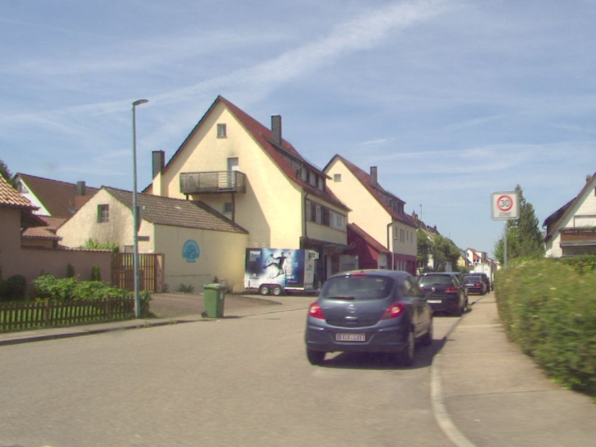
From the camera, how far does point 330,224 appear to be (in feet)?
143

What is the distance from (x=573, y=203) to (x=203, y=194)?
101 ft

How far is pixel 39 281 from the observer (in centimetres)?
1963

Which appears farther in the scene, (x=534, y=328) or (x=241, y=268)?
(x=241, y=268)

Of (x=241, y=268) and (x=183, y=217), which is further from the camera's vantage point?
(x=241, y=268)

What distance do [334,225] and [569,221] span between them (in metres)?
19.2

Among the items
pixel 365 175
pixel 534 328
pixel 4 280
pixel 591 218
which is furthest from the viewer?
pixel 365 175

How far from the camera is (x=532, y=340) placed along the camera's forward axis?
6768 millimetres

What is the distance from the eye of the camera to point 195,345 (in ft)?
39.1

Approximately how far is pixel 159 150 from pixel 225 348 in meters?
28.7

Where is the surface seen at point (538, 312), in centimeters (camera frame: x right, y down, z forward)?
(307, 109, 671)

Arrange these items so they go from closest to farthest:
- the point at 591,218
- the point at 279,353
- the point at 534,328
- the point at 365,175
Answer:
1. the point at 534,328
2. the point at 279,353
3. the point at 591,218
4. the point at 365,175

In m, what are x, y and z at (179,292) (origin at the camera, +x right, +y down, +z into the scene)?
(-5.36, 3.12, 27.16)

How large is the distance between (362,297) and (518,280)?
97.5 inches

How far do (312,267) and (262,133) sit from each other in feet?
36.5

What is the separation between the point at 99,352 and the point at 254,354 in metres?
3.01

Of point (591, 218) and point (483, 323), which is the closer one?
point (483, 323)

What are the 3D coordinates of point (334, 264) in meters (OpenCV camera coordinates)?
(2.82, 3.05, 42.62)

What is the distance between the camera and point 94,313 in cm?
1646

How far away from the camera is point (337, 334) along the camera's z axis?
8.40 metres

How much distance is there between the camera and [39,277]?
19.8 metres

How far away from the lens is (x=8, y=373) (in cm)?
896

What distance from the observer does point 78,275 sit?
23836 mm
